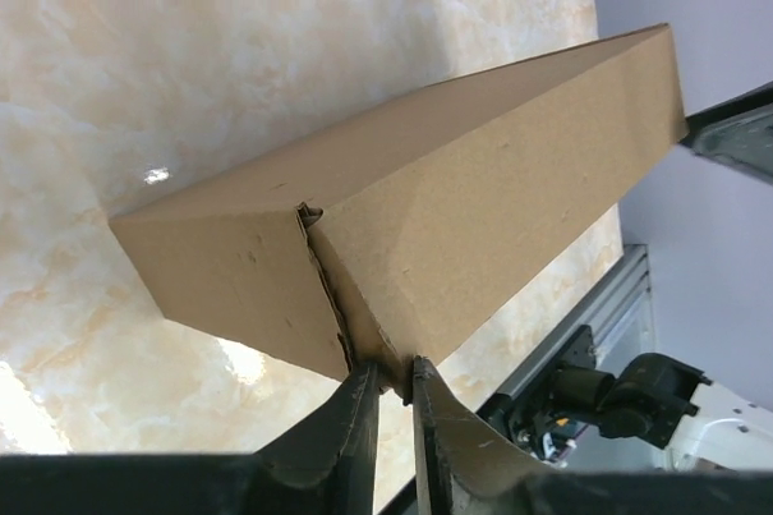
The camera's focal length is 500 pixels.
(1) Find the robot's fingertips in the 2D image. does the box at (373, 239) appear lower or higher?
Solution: higher
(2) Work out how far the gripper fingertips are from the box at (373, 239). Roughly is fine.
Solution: 4 cm
